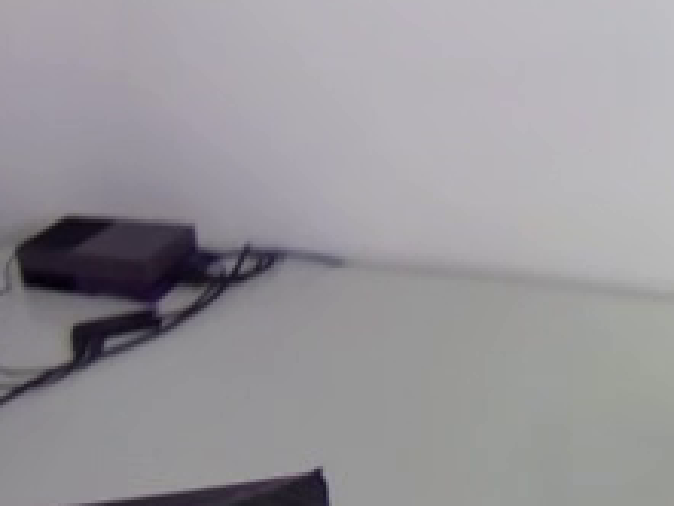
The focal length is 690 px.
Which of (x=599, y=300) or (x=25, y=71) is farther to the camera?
(x=25, y=71)

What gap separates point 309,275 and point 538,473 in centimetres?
43.1

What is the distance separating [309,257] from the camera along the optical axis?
35.48 inches

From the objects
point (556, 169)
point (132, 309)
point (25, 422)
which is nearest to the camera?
point (25, 422)

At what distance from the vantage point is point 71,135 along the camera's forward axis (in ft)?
3.210

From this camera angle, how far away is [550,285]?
778 millimetres

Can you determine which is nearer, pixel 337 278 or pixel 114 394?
pixel 114 394

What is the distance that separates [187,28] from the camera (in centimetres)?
84.0

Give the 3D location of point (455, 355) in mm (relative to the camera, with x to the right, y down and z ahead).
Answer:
(114, 99, 659)

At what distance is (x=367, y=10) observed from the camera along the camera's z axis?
748 mm

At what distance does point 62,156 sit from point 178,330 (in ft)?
1.374

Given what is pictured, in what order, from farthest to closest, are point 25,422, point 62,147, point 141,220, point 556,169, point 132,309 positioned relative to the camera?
1. point 62,147
2. point 141,220
3. point 132,309
4. point 556,169
5. point 25,422

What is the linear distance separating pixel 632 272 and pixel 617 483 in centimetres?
34.0

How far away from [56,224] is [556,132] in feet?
2.303

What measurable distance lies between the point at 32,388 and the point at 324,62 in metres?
0.482

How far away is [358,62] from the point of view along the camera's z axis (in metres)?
0.775

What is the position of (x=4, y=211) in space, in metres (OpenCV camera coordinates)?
(-0.582, -0.079, 1.099)

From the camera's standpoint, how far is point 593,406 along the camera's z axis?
1.842 ft

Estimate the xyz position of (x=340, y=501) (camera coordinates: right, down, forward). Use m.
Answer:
(-0.004, 0.182, 0.492)

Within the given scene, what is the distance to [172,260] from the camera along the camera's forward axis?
2.779ft

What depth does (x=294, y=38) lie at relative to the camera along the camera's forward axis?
2.603 feet

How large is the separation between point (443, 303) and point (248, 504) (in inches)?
27.19

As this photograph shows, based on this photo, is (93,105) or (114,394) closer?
(114,394)
